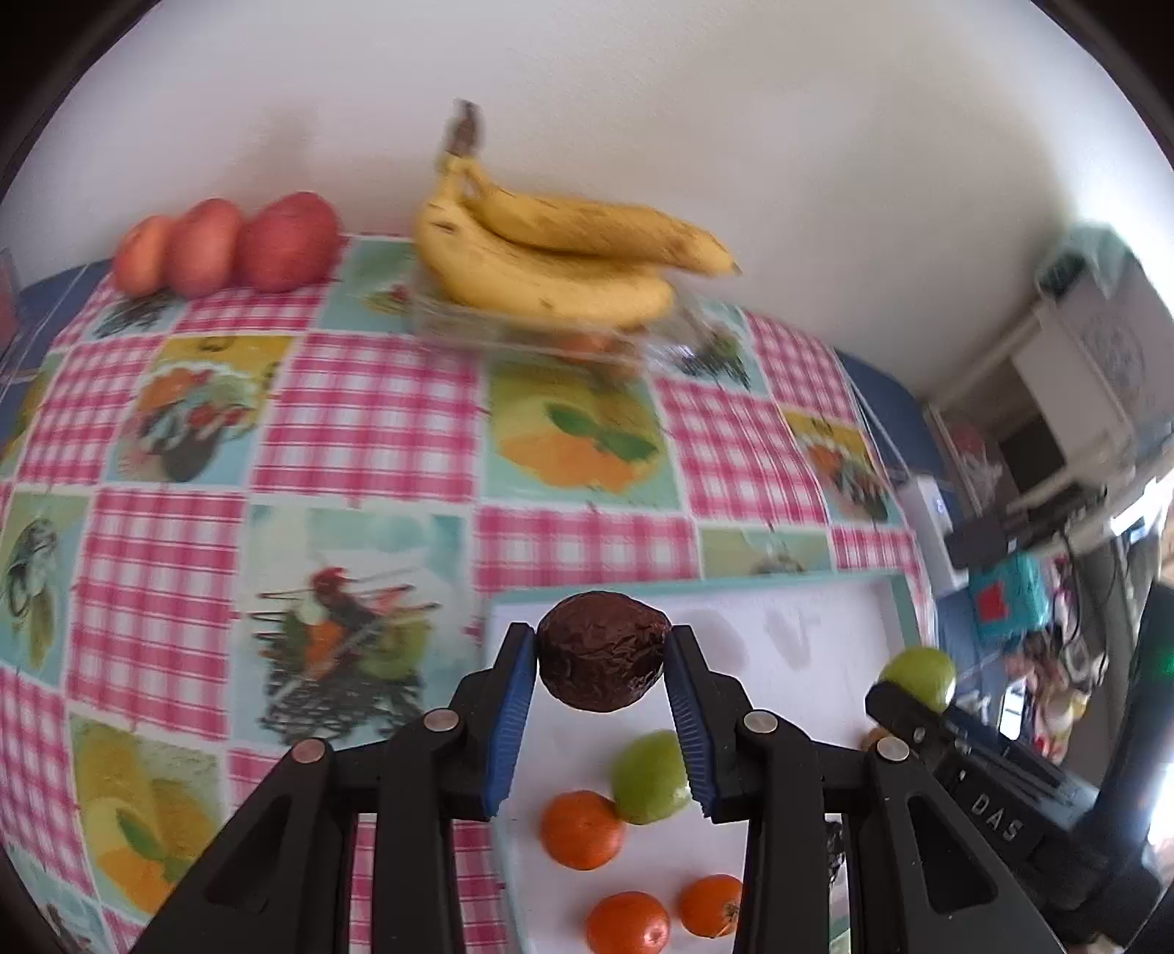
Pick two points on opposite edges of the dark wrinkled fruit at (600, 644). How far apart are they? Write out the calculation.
Actual size ≈ 3.4 cm
Opposite edges: (585, 711), (612, 592)
Size in the image = sqrt((612 - 585)^2 + (711 - 592)^2) = 122 px
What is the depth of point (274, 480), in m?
0.190
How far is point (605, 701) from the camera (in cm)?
11.5
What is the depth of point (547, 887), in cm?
15.4
